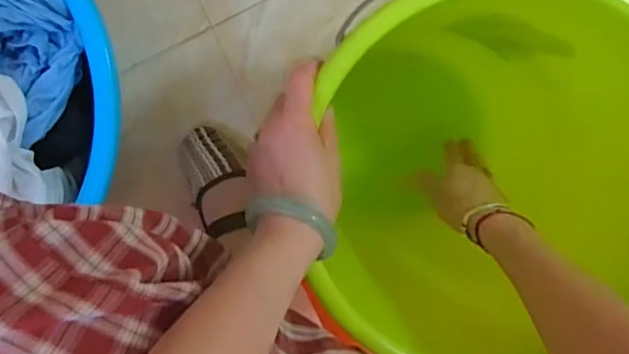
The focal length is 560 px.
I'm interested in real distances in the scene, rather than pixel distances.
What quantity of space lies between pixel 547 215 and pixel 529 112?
0.108 metres

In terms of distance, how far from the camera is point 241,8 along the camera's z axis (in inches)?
26.78

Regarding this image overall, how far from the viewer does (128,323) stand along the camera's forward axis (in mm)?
328

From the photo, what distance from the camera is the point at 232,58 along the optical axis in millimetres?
691

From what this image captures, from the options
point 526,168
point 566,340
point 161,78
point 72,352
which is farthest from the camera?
point 161,78

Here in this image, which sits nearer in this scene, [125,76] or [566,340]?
[566,340]

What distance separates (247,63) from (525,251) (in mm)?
380

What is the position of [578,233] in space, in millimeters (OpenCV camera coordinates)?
(248, 51, 597)

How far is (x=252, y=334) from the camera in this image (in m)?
0.316

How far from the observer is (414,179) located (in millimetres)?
700

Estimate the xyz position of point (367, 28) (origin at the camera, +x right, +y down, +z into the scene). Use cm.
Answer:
(3.8, -11.1, 42.1)

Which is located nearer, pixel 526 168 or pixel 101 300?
pixel 101 300

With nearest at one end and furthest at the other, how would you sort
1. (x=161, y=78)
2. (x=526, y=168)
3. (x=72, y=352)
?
1. (x=72, y=352)
2. (x=526, y=168)
3. (x=161, y=78)

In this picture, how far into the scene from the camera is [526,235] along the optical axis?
493mm

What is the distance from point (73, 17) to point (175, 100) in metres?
0.220

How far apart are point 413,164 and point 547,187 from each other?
0.144 meters

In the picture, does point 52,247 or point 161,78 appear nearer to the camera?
point 52,247

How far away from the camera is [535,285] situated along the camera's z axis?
473 mm

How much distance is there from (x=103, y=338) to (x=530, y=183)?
478mm

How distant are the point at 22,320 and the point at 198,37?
481 mm

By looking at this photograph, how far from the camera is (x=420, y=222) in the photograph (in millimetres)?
703

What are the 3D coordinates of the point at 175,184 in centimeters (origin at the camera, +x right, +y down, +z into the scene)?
(-19.0, 1.0, 73.8)

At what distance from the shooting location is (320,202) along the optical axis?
1.306 ft
